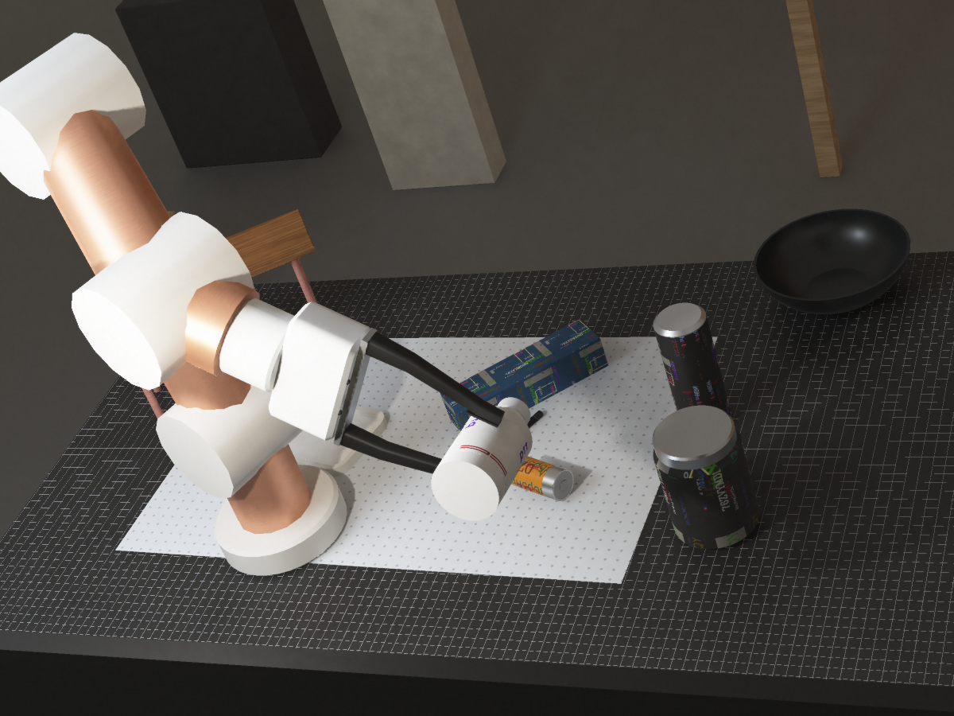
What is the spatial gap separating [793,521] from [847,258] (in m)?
0.408

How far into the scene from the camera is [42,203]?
174.32 inches

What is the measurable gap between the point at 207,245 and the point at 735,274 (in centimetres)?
72.0

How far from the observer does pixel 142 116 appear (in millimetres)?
1518

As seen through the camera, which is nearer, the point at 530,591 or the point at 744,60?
the point at 530,591

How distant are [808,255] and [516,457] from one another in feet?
2.091

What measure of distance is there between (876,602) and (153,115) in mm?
3571

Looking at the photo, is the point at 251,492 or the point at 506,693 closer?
the point at 506,693

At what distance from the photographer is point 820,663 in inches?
55.69

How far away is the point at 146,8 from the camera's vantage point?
4.043m

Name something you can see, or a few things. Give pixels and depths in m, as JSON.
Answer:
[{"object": "bottle", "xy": [483, 463], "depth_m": 1.321}, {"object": "jar", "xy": [705, 477], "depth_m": 1.499}]

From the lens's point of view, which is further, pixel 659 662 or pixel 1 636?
pixel 659 662

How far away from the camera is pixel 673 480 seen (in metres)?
1.513

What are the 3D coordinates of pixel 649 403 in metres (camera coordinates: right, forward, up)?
(0.182, 1.755, -0.048)

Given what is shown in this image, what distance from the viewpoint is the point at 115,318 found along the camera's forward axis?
53.79 inches

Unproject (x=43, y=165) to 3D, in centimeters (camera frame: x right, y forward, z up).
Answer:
(-37.8, 145.4, 16.8)

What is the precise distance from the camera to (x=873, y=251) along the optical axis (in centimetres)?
183.2

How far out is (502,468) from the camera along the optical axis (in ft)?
4.371
